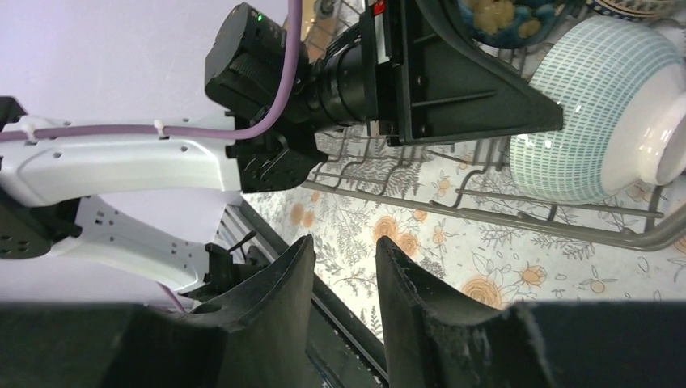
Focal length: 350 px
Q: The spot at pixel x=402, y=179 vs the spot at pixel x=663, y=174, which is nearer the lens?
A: The spot at pixel x=663, y=174 is the nearer one.
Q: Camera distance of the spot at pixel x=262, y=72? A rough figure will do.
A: Roughly 24 centimeters from the viewpoint.
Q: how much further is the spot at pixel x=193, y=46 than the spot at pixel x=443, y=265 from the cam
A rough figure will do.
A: That's about 34 centimeters.
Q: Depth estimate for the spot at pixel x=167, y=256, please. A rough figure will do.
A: The depth is 46 centimeters.
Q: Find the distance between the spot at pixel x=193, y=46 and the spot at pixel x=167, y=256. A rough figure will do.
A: Approximately 47 centimeters.
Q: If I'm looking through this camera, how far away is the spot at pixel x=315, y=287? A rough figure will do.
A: Close to 53 centimeters.
